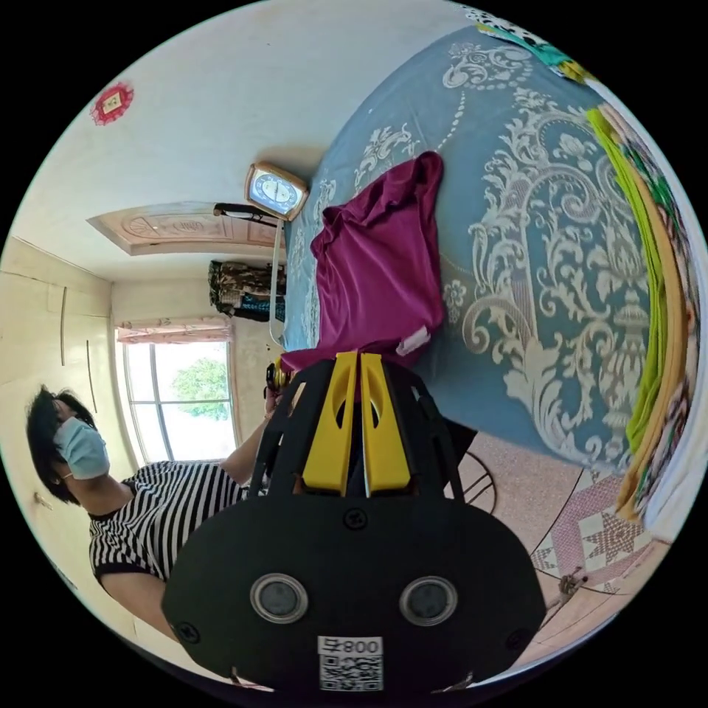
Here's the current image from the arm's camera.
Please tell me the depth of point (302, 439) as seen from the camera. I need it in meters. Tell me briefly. The depth of point (302, 439) is 0.071 m.
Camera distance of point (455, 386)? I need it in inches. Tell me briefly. The camera is separated from point (455, 386) by 10.4 in.
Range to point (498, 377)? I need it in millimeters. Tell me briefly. The z-distance from the camera to point (498, 377) is 209 mm.
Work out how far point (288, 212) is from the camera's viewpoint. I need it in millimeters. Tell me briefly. The depth of point (288, 212) is 1129 mm.
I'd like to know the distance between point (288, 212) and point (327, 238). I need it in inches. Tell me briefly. The distance of point (288, 212) from point (327, 238) is about 33.7 in.
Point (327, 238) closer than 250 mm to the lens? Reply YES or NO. NO.
